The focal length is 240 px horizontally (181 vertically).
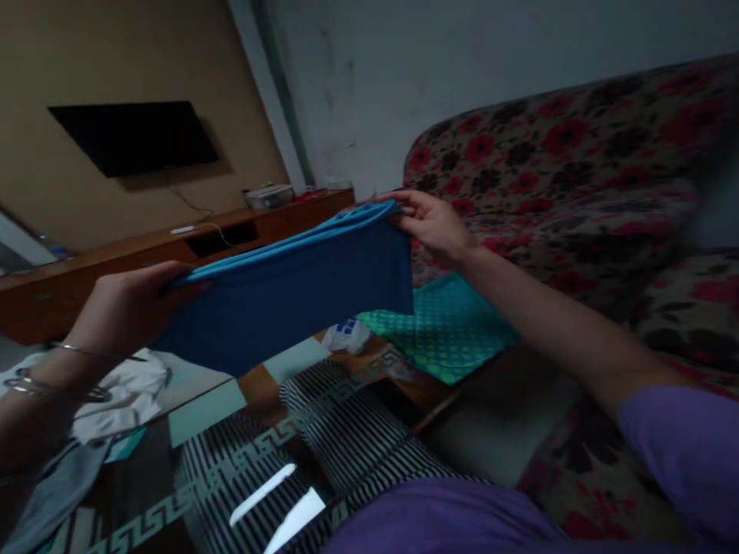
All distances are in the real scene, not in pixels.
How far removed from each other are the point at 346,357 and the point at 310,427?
1.211ft

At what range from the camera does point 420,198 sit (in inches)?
11.29

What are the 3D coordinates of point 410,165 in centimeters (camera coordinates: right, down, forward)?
(23.0, -86.4, 149.7)

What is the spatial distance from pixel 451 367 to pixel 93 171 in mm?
2163

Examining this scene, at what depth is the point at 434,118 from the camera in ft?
5.267

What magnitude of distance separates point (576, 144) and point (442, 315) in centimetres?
106.7

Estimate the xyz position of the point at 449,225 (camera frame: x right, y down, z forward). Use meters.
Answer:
(0.081, -0.072, 0.271)

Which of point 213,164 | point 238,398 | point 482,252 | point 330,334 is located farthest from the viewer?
point 213,164

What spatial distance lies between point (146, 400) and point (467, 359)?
581mm

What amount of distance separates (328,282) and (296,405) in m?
0.400

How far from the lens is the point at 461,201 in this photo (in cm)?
136.5

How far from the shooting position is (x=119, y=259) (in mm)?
1128

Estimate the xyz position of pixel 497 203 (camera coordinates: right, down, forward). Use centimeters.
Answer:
(59.6, -46.5, 126.9)

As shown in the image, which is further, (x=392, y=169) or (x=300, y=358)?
(x=392, y=169)

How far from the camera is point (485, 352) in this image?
0.429 metres

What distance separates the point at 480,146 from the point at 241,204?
167.4 cm

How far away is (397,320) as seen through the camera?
0.530 metres

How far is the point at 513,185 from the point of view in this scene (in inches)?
47.15

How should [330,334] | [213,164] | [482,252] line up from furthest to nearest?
[213,164], [330,334], [482,252]

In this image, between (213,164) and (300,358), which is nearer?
(300,358)

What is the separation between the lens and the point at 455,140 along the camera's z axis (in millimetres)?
1282

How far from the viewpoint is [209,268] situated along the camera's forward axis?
0.666 ft

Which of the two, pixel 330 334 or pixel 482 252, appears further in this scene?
pixel 330 334
